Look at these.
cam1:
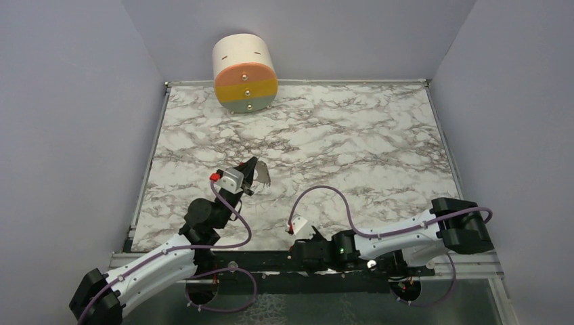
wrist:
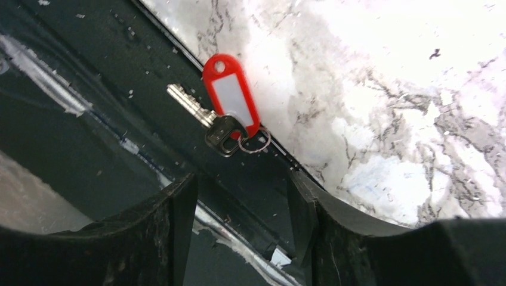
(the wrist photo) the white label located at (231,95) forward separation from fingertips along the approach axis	0.029 m
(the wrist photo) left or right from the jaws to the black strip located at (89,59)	left
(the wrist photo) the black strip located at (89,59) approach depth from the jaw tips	0.045 m
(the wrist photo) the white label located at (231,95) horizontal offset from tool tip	left: 0.005 m
